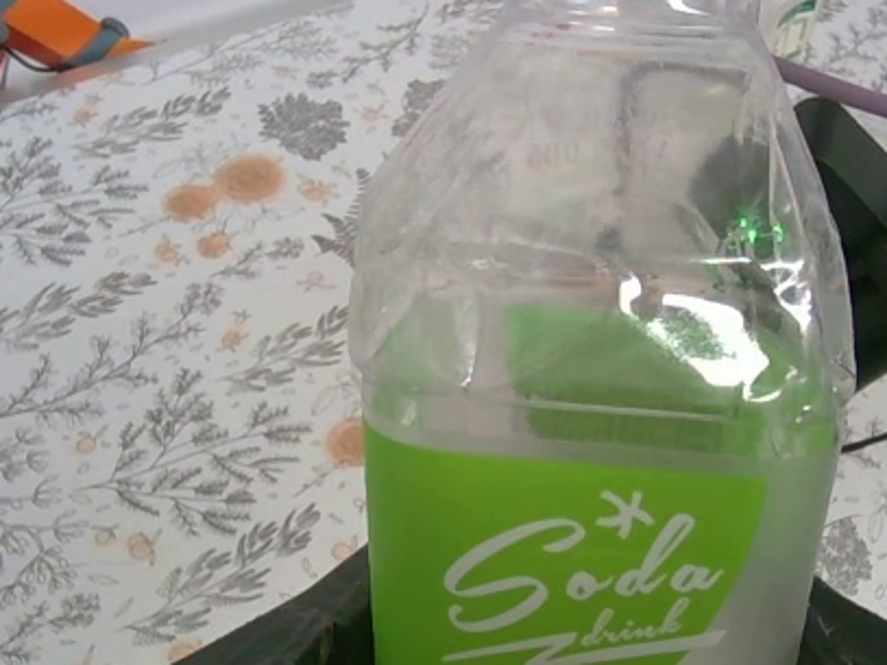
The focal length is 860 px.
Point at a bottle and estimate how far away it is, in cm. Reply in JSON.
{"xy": [604, 341], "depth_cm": 8.0}
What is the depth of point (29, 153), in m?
0.534
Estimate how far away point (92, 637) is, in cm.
41.0
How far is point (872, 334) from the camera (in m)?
0.353
